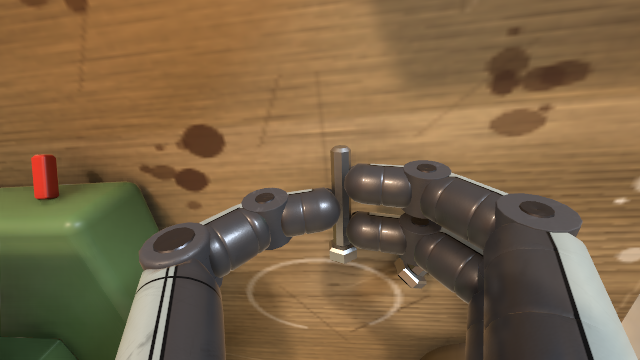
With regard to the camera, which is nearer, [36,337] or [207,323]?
[207,323]

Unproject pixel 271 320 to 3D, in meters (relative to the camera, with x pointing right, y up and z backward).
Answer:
(-0.041, -0.119, -0.226)

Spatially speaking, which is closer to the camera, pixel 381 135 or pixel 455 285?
pixel 455 285

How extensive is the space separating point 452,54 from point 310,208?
97mm

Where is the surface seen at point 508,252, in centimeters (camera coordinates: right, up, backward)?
(4.1, -1.6, -5.8)

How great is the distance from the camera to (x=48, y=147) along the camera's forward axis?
16.8 centimetres

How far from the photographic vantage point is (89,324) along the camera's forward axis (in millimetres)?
166

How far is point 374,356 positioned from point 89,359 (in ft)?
0.71

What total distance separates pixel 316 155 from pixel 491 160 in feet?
0.31

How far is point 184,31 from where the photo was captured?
0.13 meters

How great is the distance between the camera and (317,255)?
18.8 cm

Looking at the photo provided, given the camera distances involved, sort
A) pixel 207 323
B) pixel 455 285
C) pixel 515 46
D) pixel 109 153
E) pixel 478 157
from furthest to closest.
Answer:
pixel 109 153 → pixel 478 157 → pixel 515 46 → pixel 455 285 → pixel 207 323

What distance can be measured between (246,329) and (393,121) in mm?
215

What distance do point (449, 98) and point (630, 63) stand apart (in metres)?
0.07

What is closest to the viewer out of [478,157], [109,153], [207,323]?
[207,323]

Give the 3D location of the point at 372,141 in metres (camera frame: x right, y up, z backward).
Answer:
(0.029, 0.021, -0.146)

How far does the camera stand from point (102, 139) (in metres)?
0.16

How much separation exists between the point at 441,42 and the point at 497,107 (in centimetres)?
4.3

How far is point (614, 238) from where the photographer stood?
0.16 meters

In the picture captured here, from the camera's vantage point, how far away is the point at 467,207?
77mm

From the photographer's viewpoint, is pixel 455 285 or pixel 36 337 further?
pixel 36 337

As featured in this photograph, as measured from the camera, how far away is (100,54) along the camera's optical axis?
0.455ft

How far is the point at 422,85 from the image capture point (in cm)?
13.0
